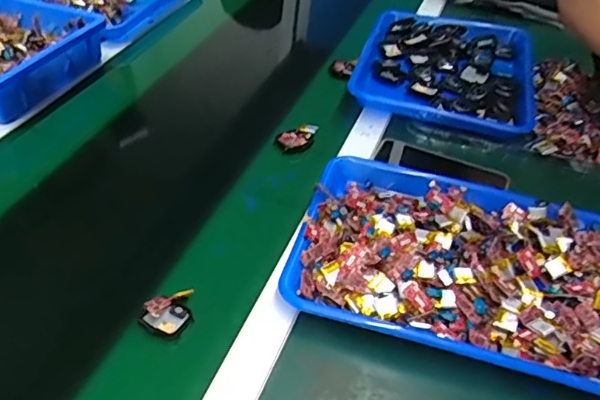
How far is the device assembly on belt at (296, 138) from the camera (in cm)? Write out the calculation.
Endpoints: (274, 143), (318, 128)
Actual size ≈ 6.2 cm
Size in pixels = √((318 - 274)² + (143 - 128)²) = 46 px
Focal length ≈ 540 px
Distance = focal length · actual size / size in pixels = 540 · 6.2 / 46 = 72.8 cm
